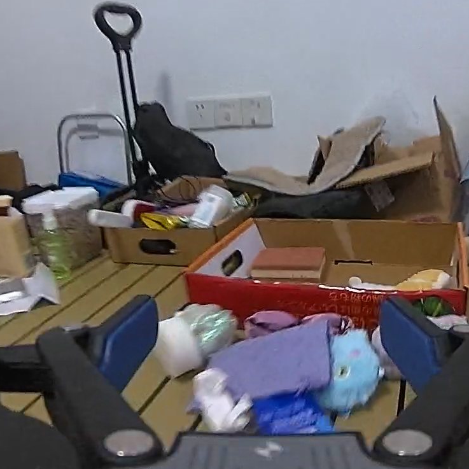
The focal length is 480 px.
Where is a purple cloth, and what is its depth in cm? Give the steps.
Location: (288, 361)
Edges: (226, 373), (330, 353)
Span in the image = sqrt((330 - 226)^2 + (373 - 353)^2) = 106 px
Physical span: about 9.7 cm
Distance = focal length * physical span / span in the image = 480 * 9.7 / 106 = 43.9 cm
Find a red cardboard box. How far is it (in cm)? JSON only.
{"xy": [377, 251], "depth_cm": 70.8}
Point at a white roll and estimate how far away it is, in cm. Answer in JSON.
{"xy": [179, 352], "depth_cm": 44.9}
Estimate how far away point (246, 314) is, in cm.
54.2
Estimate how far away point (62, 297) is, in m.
0.677
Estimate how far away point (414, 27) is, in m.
1.143
